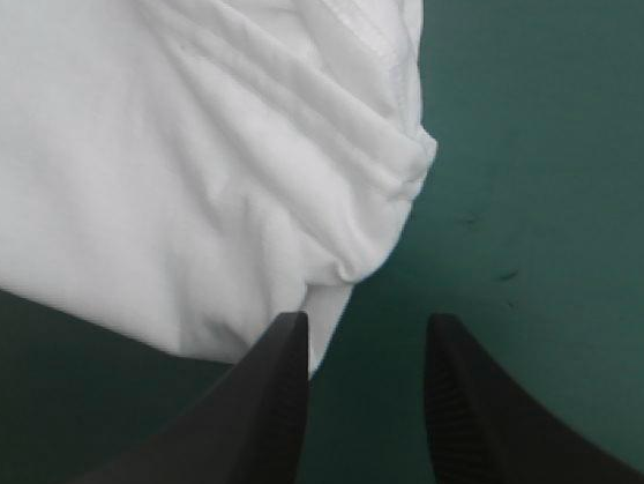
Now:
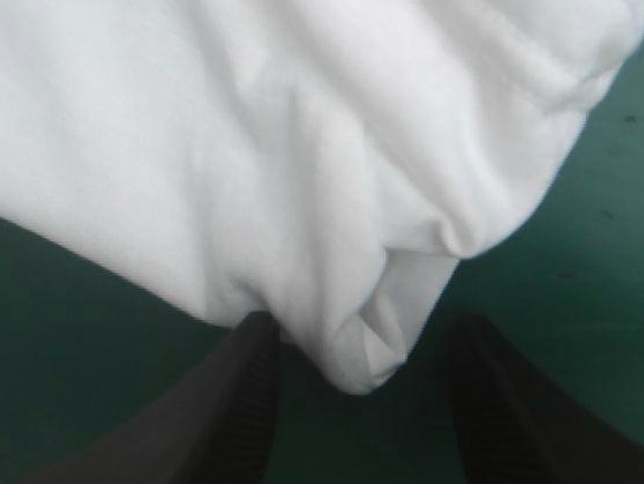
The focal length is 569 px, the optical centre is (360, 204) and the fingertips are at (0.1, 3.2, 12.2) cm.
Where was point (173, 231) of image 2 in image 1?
[158, 294]
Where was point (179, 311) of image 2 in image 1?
[159, 351]
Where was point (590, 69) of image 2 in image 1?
[407, 177]
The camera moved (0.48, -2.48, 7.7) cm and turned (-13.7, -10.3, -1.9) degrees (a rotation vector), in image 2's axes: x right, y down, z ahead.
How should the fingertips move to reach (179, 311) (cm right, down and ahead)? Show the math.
Match in image 1: (159, 351)
Lens distortion: small
Without the rotation = (159, 351) rotated by (13.7, 10.3, 1.9) degrees = (271, 204)
Shift in y = 204 - 311 = -107 px
Pixels from centre = 204 - 204 = 0 px
Depth = (focal length × move down - pixels from centre × move ahead) / shift = (569 × (-2.48) - 0 × 7.7) / (-107) = (-1411.12 - 0) / (-107) = -1411.12 / (-107) = 13.2 cm
Right of the camera = (x - centre x) × depth / focal length = (179 - 360) × 13.2 / 569 = -4.2 cm
Down from the camera = (y - centre y) × depth / focal length = (311 - 204) × 13.2 / 569 = 2.5 cm
From the fingertips = (right, down, depth) - fingertips = (-4.2, 2.5, 13.2) - (0.1, 3.2, 12.2) = (-4.3, -0.7, 1.0) cm
Between the fingers? maybe
